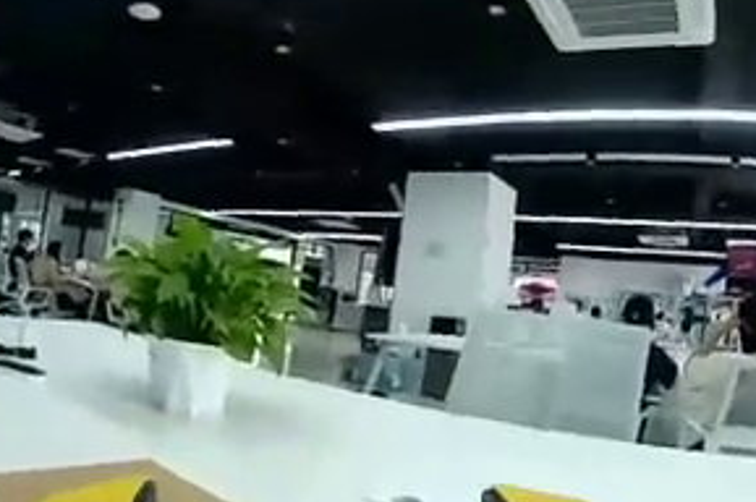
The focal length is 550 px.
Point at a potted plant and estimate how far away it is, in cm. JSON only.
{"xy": [200, 296], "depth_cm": 87.4}
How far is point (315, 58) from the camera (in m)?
3.739
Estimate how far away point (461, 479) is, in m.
0.702
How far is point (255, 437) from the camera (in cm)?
81.8
